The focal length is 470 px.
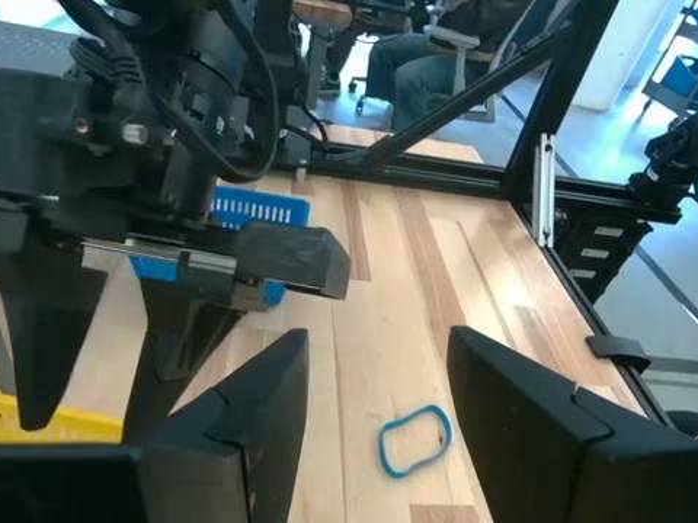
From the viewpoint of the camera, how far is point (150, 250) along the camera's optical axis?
0.572 feet

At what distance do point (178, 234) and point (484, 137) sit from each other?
10.094 feet

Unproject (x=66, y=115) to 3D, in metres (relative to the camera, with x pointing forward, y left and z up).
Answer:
(0.125, 0.076, 0.039)

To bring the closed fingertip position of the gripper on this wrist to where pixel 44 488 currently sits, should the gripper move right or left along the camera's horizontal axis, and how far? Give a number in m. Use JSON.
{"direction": "left", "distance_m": 0.031}

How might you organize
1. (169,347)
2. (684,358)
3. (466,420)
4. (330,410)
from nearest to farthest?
(466,420) → (169,347) → (330,410) → (684,358)

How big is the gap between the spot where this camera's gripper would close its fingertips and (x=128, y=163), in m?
0.105

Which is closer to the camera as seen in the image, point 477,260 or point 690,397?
point 477,260

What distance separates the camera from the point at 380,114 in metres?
2.578

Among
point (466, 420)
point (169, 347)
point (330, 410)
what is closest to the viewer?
point (466, 420)

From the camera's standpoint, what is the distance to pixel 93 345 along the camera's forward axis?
0.359 metres

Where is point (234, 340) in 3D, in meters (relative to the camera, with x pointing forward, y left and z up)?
(0.390, 0.095, -0.066)

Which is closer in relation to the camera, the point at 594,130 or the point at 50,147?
the point at 50,147

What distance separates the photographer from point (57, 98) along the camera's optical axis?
0.126 meters

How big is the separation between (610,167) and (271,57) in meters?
3.067

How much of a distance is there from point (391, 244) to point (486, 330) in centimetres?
15.0

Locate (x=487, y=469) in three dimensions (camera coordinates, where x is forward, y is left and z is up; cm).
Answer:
(8.6, -2.5, -3.8)

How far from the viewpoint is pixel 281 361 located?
0.276ft

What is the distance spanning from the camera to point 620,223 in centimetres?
72.1

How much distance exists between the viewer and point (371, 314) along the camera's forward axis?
1.473 feet

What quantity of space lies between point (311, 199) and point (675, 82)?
4.255m

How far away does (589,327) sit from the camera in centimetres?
49.6

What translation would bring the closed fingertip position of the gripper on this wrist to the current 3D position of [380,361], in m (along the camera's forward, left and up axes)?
(0.294, -0.018, -0.065)

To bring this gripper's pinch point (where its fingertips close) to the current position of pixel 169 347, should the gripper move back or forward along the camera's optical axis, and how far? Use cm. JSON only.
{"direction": "forward", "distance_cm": 6.8}

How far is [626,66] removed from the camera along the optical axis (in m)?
3.650

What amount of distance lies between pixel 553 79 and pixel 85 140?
598 mm

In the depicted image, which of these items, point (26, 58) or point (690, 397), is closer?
point (26, 58)

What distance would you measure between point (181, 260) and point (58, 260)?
69 mm
